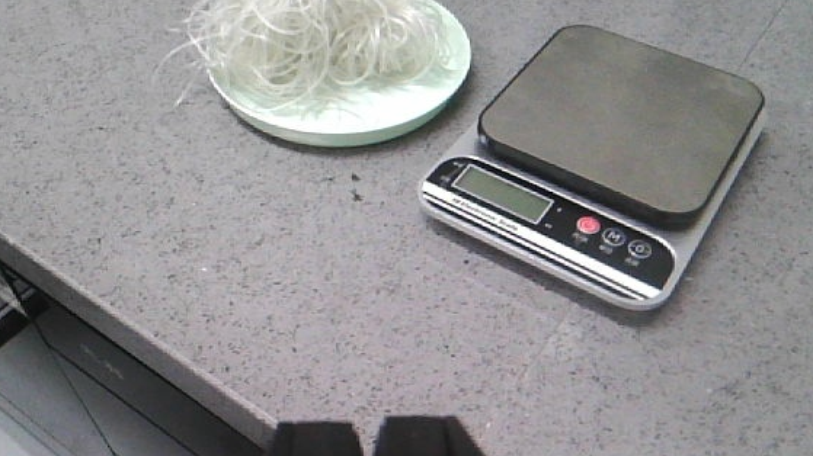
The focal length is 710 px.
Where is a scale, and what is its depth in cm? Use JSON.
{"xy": [599, 164], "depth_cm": 40.2}
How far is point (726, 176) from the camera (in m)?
0.414
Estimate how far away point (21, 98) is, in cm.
50.0
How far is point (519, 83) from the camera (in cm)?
44.8
